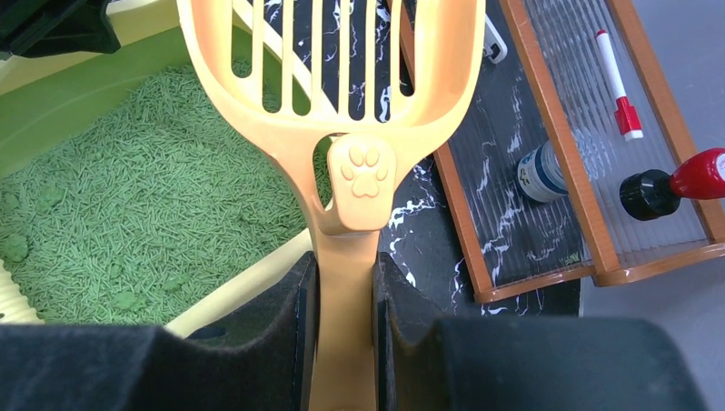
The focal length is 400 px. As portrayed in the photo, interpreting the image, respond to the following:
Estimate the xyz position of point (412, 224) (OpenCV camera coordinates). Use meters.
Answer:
(0.058, 0.022, 0.455)

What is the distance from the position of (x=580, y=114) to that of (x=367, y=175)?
317 millimetres

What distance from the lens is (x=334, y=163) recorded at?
4.42 inches

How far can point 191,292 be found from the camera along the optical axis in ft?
1.21

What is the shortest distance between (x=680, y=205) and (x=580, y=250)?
15.3cm

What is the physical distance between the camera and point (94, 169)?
1.247ft

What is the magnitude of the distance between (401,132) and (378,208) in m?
0.03

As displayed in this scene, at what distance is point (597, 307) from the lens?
46.8 centimetres

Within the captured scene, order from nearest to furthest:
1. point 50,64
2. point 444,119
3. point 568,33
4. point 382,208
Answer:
point 382,208 → point 444,119 → point 50,64 → point 568,33

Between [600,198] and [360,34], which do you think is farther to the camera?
[360,34]

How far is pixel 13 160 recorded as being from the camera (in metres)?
0.37

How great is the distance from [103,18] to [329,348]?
283 millimetres

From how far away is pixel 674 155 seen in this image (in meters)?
0.36

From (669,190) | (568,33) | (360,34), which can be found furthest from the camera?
(360,34)

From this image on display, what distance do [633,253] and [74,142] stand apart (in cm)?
52.0

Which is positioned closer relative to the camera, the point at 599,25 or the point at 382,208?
the point at 382,208

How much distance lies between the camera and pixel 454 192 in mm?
452

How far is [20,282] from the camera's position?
1.140 feet

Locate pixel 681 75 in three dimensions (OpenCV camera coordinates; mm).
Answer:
(363, -148, 441)

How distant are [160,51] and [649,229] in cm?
48.3

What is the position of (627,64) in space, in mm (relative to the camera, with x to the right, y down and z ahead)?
(255, -136, 376)

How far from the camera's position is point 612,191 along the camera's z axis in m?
0.34

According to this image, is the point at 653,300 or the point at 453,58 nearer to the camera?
the point at 453,58
